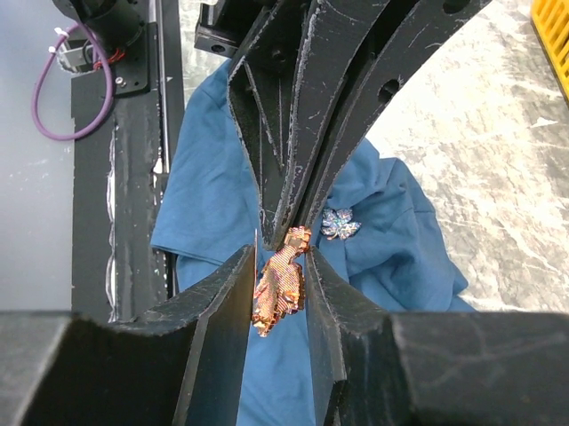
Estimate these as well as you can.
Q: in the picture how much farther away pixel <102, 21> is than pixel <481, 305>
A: 3.4 inches.
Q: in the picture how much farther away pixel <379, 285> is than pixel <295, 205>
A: 8.6 inches.
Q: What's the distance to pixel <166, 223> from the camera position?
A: 15.6 inches.
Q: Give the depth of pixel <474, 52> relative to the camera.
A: 16.7 inches.
